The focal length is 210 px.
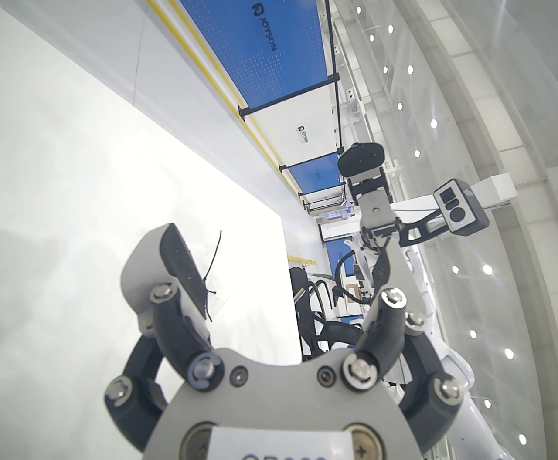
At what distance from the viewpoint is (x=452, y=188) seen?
9.76 inches

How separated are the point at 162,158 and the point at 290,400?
382mm

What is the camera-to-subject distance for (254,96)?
218.6 cm

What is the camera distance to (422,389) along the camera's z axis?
0.06 metres

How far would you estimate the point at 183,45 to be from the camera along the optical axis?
1.53m

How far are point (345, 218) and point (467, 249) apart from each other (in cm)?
281.2

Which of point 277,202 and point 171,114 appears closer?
point 171,114

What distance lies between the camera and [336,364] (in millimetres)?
61

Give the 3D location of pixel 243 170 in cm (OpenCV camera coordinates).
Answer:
(-41.9, -62.7, 218.7)

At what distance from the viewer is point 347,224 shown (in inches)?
218.47

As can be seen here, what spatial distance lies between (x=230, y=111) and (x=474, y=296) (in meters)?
5.91

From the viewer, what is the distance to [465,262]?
4548 millimetres

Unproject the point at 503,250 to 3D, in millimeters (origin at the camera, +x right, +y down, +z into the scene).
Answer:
(4241, 397, 3749)

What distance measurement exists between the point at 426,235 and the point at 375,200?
94 millimetres

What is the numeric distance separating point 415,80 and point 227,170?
508.6 cm

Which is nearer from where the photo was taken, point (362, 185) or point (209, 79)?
point (362, 185)

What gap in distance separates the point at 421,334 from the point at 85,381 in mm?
278

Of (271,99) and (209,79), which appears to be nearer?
(209,79)

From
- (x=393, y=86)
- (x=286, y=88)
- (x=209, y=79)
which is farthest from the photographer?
(x=393, y=86)

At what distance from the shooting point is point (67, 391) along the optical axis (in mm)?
162

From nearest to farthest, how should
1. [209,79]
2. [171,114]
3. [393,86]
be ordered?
[171,114] → [209,79] → [393,86]

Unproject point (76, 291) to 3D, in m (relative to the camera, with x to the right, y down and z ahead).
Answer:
(-0.201, 0.059, 0.190)

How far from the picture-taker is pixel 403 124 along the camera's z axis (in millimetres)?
5049
